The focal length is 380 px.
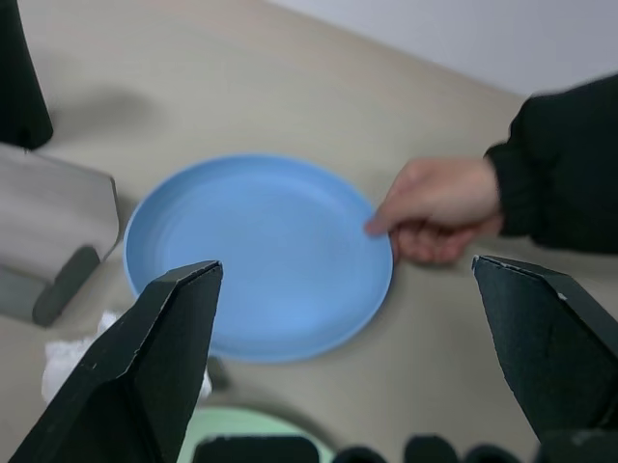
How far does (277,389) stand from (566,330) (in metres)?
0.21

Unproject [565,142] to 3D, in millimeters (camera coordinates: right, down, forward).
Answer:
(165, -57, 238)

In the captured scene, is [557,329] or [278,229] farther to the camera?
[278,229]

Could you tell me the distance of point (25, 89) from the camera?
31.0 cm

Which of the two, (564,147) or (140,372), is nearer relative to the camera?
(140,372)

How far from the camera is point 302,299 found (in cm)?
28.4

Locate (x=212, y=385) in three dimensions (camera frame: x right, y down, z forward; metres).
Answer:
(-0.058, 0.097, 0.238)

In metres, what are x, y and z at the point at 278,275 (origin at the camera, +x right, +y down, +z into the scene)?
(-0.021, 0.034, 0.295)

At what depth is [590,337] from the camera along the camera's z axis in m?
0.06

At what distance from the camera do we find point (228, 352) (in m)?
0.24

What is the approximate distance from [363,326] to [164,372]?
204 millimetres

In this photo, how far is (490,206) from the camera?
27.0 centimetres

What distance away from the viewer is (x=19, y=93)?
1.005ft

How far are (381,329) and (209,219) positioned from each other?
16.4cm

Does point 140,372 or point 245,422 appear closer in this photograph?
point 140,372

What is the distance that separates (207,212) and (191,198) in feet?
0.06

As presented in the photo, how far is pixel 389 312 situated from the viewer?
0.30m

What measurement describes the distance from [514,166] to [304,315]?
0.591 feet

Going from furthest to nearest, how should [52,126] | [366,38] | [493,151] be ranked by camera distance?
[366,38] > [52,126] > [493,151]

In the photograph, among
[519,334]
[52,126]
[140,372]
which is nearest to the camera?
[140,372]

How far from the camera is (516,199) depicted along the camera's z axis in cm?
26.1

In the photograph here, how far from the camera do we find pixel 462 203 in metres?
0.27

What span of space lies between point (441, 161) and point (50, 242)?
0.30 m
